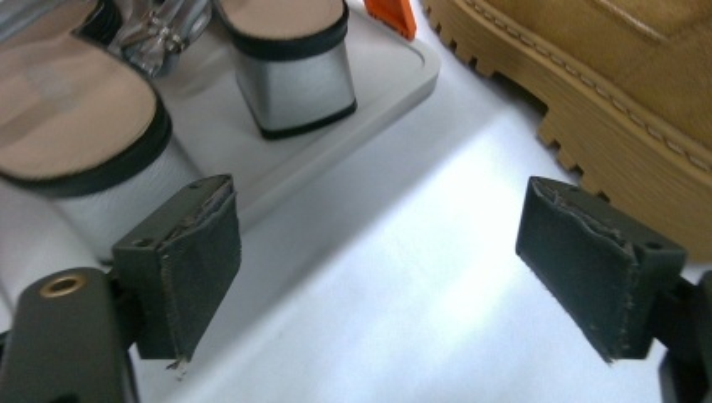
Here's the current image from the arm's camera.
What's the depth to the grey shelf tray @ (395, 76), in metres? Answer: 0.206m
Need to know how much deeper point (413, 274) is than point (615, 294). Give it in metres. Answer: 0.091m
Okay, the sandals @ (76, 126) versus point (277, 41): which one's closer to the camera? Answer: the sandals @ (76, 126)
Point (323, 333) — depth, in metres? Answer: 0.142m
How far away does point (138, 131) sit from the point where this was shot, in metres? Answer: 0.112m
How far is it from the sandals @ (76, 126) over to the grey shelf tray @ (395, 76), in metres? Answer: 0.151m
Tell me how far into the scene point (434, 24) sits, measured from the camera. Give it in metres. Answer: 0.243m
